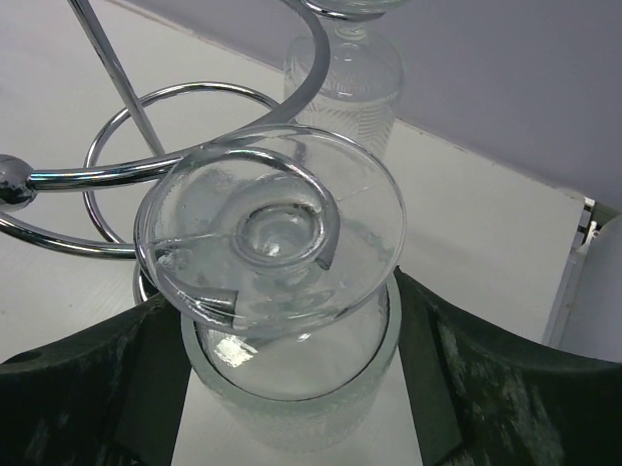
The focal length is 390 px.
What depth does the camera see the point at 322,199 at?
Around 106 millimetres.
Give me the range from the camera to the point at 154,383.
I'd say 103 millimetres.
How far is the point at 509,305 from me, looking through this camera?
342 millimetres from the camera.
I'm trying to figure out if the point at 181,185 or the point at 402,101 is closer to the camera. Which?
The point at 181,185 is the nearer one.
